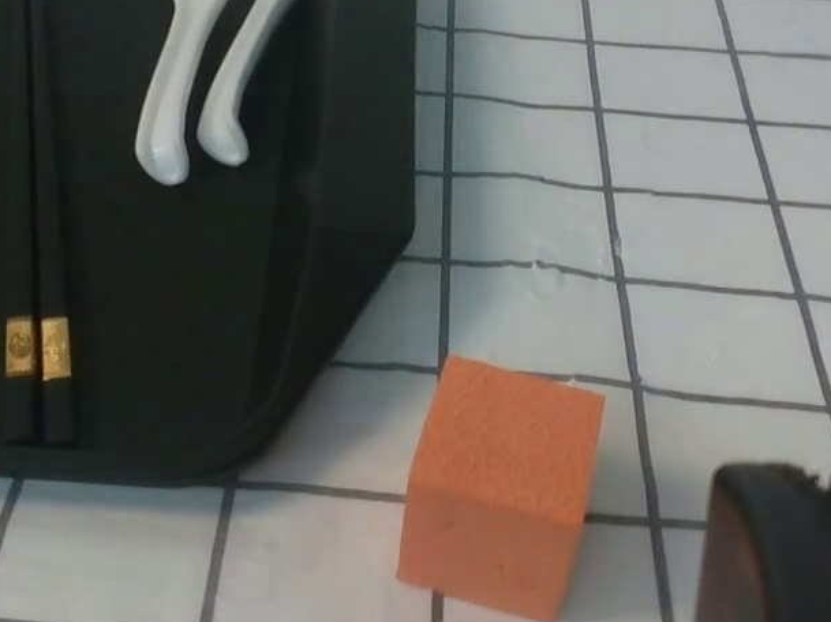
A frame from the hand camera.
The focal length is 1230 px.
| the orange cube measured length | 4.8 centimeters. |
| estimated width of the orange cube | 3.3 centimeters. |
| the orange cube camera depth | 23.7 centimeters. |
